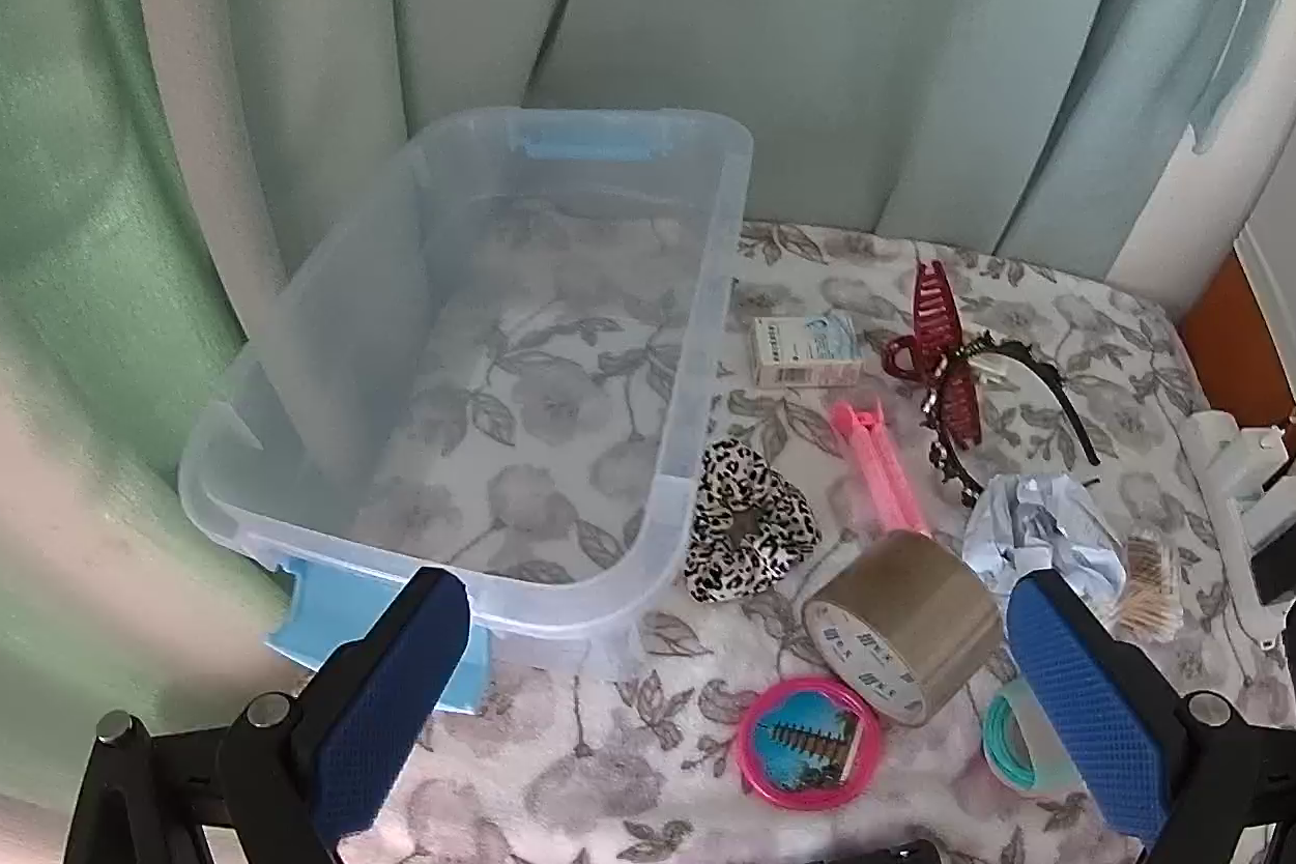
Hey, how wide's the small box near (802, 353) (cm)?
7.4

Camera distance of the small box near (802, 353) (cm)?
41.6

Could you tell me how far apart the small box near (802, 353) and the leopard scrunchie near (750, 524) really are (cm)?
12.8

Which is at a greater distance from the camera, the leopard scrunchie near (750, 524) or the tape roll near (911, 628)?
leopard scrunchie

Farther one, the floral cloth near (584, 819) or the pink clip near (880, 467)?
pink clip

